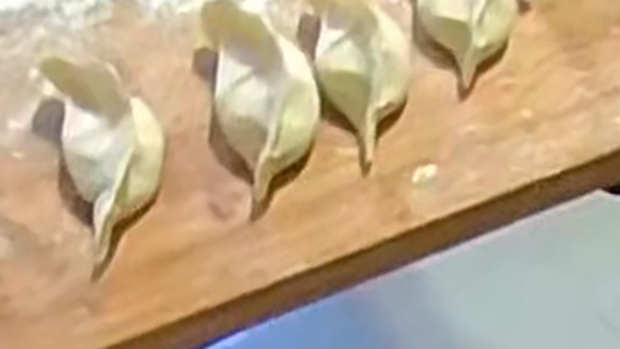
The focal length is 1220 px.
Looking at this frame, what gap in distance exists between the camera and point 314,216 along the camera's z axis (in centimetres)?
34.4

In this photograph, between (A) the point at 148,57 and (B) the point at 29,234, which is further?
(A) the point at 148,57

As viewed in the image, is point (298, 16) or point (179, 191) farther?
point (298, 16)

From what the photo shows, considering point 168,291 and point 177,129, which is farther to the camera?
point 177,129

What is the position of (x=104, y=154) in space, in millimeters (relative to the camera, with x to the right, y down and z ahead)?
(-56, -6, 337)

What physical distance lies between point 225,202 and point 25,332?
6.4cm

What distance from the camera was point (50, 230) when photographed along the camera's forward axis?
345 millimetres

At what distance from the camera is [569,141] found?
356 millimetres

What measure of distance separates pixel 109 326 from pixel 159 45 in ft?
0.351

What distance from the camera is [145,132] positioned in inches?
13.51

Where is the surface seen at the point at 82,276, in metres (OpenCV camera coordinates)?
(-0.061, 0.028, 0.334)

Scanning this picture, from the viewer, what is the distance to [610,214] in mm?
1167

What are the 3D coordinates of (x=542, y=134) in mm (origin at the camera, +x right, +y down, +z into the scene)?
(69, -12, 358)

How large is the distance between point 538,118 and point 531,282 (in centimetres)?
84.3

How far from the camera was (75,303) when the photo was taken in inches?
12.95

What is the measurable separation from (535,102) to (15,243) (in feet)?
0.512

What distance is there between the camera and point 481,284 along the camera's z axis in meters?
1.180

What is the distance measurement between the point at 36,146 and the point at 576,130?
0.525 feet

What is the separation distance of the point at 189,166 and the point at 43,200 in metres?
0.042

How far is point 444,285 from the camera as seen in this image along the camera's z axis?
1.177m

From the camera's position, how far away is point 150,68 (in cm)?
38.8
